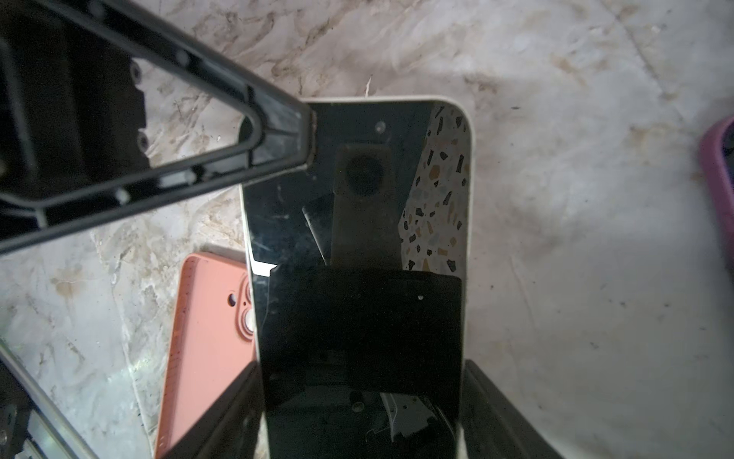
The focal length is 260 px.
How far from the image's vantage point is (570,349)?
10.5 cm

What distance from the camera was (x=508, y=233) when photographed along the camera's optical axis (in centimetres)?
11.4

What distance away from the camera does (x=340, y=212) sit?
0.084 m

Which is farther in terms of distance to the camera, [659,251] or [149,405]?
[149,405]

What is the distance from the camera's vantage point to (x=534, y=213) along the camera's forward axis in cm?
11.1

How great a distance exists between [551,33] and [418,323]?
12.9 cm

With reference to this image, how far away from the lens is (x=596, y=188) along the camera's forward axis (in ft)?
0.342

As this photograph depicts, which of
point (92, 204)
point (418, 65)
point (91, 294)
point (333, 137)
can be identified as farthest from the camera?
point (91, 294)

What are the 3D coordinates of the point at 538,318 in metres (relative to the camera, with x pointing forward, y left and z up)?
(0.109, -0.074, -0.036)

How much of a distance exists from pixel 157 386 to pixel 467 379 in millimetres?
225

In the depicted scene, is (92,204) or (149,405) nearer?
(92,204)

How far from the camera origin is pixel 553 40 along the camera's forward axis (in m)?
0.112

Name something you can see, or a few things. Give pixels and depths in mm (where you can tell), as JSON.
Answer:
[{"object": "pink case", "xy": [206, 337], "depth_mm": 174}, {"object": "white-rimmed black-glass phone", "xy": [357, 207]}]

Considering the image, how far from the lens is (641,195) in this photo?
0.099m

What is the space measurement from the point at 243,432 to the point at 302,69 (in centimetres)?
16.9

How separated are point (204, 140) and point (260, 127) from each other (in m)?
0.150

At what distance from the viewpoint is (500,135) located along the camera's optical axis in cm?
11.7

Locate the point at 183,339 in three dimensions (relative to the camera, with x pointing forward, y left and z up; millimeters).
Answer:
(182, 127, -74)
